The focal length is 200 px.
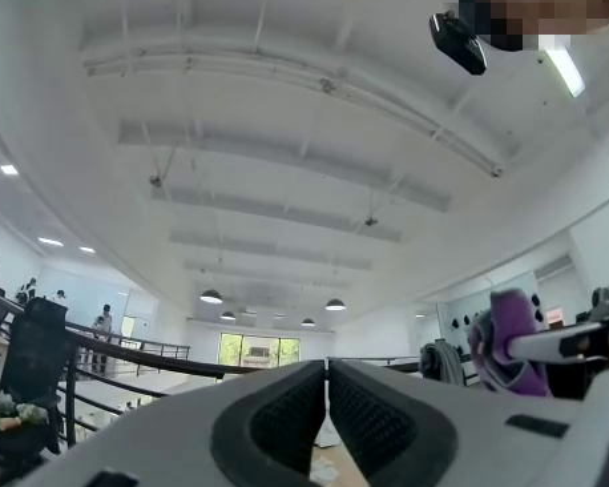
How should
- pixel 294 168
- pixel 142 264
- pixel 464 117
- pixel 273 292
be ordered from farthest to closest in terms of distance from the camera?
pixel 273 292, pixel 142 264, pixel 294 168, pixel 464 117

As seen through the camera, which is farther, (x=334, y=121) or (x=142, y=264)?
(x=142, y=264)

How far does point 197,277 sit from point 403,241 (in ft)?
21.444

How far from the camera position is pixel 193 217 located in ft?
14.346

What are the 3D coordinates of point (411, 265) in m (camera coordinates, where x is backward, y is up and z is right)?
(-4.270, -0.493, 2.494)

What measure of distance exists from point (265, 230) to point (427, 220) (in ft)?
12.086

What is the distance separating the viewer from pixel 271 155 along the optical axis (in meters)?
2.792

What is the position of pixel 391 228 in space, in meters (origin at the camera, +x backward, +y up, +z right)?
(-4.318, 0.369, 1.979)

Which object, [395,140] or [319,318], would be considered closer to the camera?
[395,140]

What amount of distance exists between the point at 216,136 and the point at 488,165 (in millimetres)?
4011

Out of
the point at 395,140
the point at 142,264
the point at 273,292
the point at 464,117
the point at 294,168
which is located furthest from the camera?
the point at 273,292

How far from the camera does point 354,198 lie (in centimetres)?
366.1

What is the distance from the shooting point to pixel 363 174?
304.7 cm

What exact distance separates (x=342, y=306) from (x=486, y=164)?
4316 mm

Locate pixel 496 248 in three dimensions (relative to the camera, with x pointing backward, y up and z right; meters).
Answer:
(-2.429, -0.022, 3.093)

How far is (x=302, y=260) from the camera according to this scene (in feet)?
17.746

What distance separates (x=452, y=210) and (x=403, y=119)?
2.382 meters

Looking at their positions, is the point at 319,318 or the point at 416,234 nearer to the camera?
the point at 416,234

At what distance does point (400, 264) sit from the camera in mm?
4618

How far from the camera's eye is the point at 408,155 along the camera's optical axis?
8.547ft

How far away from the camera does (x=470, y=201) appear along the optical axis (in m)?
3.019

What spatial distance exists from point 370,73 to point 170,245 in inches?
227.77

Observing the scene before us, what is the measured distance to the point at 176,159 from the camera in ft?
9.851
